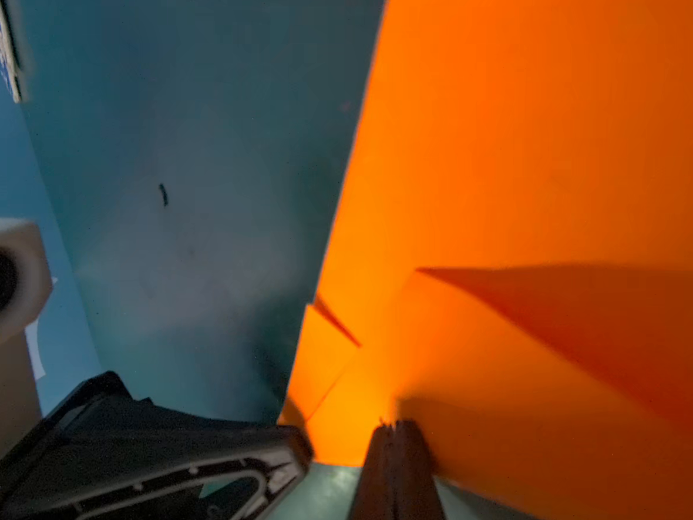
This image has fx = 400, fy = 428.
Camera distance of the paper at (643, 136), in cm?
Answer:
4.2 centimeters.
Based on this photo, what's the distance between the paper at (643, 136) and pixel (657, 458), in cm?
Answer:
4.2 centimeters.
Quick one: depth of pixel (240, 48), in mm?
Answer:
103 millimeters.
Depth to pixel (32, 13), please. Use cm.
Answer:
30.0 centimeters.
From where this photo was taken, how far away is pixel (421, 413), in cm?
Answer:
8.9 centimeters.
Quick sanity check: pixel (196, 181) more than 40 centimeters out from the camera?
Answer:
No.
